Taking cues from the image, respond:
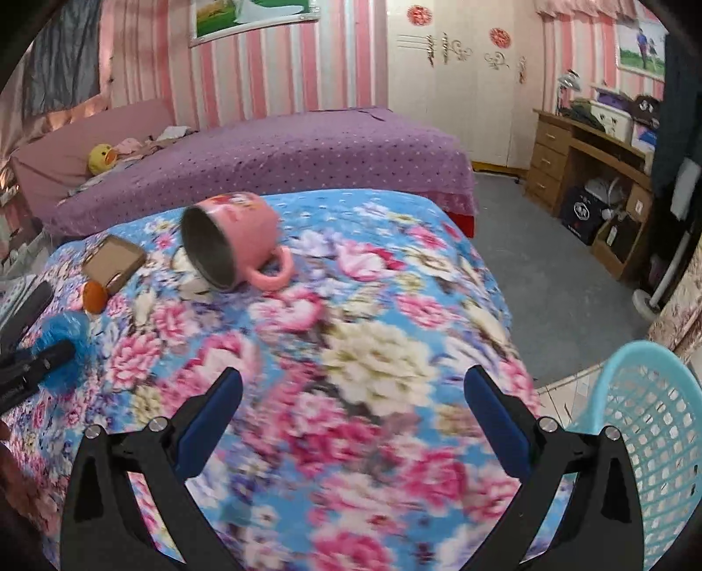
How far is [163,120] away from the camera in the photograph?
1.844 m

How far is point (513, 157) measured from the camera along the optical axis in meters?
2.025

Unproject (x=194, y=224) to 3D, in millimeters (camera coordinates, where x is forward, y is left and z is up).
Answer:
(199, 134, 54)

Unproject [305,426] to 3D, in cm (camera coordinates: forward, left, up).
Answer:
(12.8, 2.5, -7.3)

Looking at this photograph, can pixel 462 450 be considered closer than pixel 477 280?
Yes

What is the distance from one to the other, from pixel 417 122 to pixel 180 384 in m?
1.362

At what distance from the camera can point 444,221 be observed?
303 millimetres

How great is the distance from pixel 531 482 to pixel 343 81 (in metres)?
2.872

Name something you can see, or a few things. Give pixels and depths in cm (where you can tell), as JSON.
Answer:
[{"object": "pink mug", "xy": [233, 240], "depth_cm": 17.6}, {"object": "light blue plastic basket", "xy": [645, 439]}]

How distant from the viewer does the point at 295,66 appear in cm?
190.2

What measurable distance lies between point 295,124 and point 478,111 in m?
1.652

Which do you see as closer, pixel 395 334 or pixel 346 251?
pixel 395 334

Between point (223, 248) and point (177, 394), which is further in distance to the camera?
point (223, 248)

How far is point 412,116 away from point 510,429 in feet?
7.554

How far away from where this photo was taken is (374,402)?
0.136 m

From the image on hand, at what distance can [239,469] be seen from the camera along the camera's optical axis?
0.109m

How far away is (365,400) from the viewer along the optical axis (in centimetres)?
13.7

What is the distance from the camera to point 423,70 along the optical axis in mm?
1554
